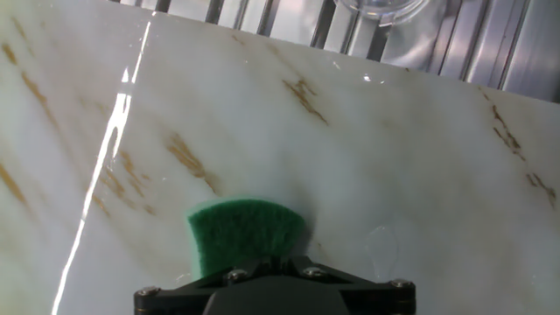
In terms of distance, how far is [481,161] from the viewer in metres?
0.258

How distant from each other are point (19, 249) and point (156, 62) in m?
0.183

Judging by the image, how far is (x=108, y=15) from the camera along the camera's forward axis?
30.1 cm

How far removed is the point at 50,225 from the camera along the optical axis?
0.307m

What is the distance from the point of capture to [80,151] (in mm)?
304

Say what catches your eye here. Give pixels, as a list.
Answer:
- sponge (246, 234)

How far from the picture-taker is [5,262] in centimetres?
31.3

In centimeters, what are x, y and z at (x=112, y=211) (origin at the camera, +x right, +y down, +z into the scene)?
(-12.8, 4.3, 29.9)

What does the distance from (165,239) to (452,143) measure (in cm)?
21.3

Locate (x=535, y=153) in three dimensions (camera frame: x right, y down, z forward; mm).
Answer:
(162, 0, 253)

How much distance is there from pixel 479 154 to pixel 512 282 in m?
0.084

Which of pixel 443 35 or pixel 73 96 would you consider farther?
pixel 73 96

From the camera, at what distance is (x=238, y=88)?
0.935 ft

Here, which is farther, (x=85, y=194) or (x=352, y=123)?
(x=85, y=194)

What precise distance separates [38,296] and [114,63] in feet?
0.623

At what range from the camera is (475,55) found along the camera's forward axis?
262 mm

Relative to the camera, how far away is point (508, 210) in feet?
0.838
